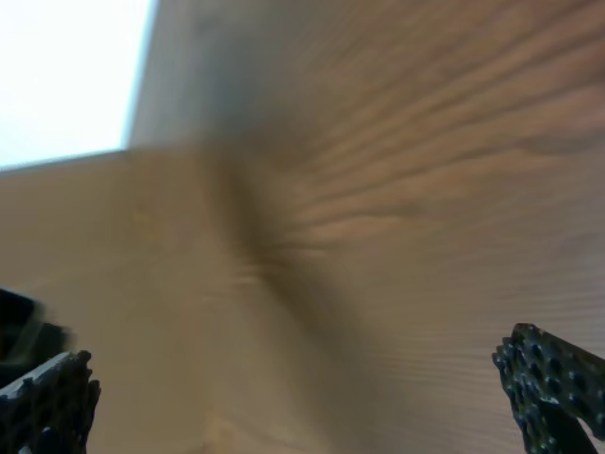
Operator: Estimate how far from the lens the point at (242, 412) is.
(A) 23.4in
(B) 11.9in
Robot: A
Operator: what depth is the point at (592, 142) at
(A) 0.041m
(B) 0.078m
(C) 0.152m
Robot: C
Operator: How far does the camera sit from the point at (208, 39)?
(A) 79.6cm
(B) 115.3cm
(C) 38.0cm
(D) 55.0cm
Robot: C
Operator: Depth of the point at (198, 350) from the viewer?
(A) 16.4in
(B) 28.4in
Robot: B
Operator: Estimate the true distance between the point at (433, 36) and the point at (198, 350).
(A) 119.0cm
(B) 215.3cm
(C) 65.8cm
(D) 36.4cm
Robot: C
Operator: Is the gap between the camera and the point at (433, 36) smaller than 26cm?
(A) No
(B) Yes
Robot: B
